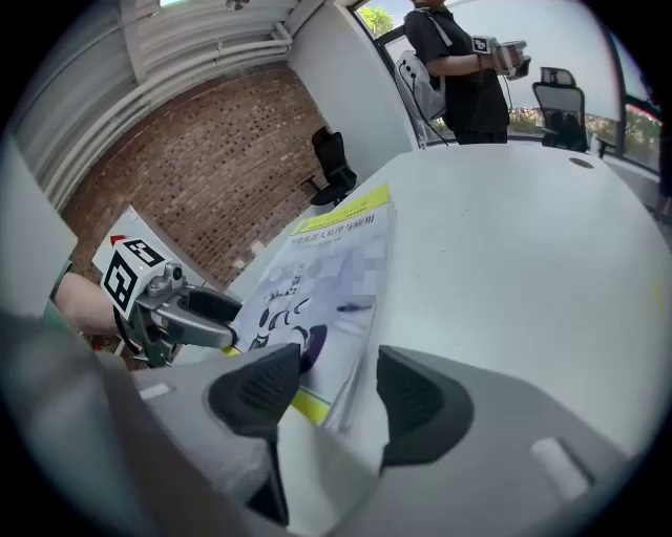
1. The point at (302, 199) — depth?
202 centimeters
2. Estimate the camera's range to the point at (341, 141).
149 centimeters
3. For the point at (210, 208) and the point at (431, 340), which is farther from the camera?
The point at (210, 208)
4. in the picture how much farther away the point at (270, 174) is than the point at (440, 205)
149 centimeters
5. What distance is the point at (242, 200) from the camera at?
154 centimeters
